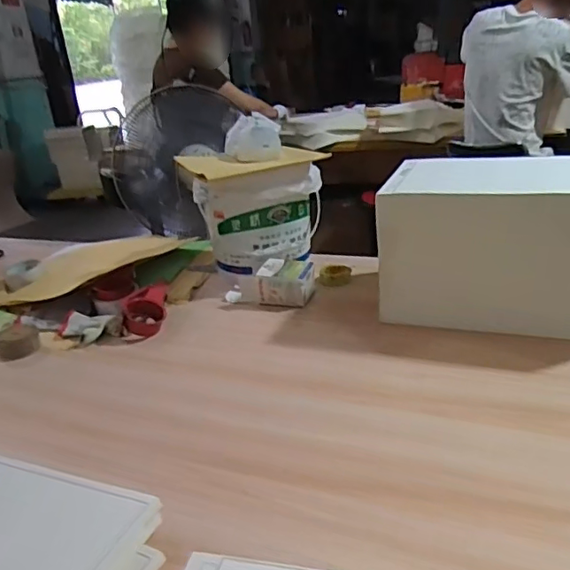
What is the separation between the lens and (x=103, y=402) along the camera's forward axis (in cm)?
83.9

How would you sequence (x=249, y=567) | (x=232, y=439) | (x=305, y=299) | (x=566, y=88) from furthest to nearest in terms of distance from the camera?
1. (x=566, y=88)
2. (x=305, y=299)
3. (x=232, y=439)
4. (x=249, y=567)

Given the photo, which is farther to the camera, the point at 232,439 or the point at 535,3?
the point at 535,3

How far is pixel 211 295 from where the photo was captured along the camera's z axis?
113.7 cm

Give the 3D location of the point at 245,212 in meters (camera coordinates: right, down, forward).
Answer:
(-0.077, -0.141, 1.089)

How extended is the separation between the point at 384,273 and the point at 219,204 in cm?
36.5

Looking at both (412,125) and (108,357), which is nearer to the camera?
(108,357)

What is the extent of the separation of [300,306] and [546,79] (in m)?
1.631

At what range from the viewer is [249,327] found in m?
0.981

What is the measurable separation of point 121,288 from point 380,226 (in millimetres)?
507

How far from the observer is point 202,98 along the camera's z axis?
7.426 ft

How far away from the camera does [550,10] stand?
209.5cm

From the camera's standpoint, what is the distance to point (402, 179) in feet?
3.161

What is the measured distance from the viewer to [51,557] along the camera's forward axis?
21.22 inches

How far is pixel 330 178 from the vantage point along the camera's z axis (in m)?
2.493

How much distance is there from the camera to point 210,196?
1.089 metres

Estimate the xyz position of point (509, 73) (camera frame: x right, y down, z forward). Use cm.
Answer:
(80.7, -76.2, 199.7)

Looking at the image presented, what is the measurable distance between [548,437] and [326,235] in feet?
6.468

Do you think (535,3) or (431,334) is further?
(535,3)

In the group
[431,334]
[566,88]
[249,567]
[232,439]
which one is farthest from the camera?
[566,88]

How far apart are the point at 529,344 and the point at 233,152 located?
66.0cm

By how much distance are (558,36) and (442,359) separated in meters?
1.659

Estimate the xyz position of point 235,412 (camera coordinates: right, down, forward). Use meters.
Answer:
(-0.071, 0.183, 0.799)
